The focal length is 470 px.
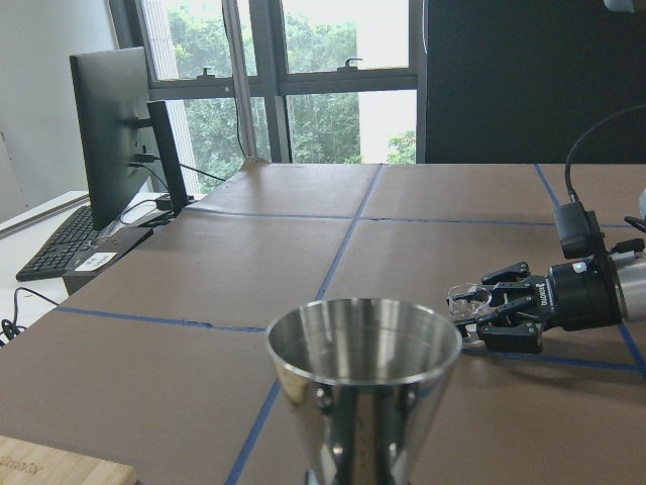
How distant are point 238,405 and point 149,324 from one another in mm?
228

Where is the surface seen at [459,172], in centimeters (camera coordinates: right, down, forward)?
(34.9, -18.6, 120.3)

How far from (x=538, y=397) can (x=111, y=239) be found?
35.71 inches

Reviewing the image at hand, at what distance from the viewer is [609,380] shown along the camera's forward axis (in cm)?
50.6

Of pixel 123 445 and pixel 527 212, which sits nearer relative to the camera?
pixel 123 445

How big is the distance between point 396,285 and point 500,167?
0.666 metres

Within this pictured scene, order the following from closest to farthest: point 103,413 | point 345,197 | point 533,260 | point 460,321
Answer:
1. point 103,413
2. point 460,321
3. point 533,260
4. point 345,197

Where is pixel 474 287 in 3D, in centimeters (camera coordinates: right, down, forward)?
(19.2, 5.4, 59.5)

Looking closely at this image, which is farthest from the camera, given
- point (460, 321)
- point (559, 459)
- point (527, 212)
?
point (527, 212)

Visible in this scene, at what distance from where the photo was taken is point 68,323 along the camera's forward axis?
0.681m

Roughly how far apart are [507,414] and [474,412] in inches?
1.24

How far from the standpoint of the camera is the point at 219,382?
1.801 feet

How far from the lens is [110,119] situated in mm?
925

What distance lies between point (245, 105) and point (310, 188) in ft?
1.123

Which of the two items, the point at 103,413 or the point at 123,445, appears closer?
the point at 123,445

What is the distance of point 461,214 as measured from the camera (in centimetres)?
95.3

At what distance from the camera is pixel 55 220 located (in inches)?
53.67

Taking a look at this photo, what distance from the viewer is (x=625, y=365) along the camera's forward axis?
525 millimetres

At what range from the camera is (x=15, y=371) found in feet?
1.938

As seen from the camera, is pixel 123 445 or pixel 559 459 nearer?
pixel 559 459

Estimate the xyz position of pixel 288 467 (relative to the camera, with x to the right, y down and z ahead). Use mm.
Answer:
(-33, 207, 437)

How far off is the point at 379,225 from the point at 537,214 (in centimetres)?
31.3

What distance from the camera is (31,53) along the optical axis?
2.097m
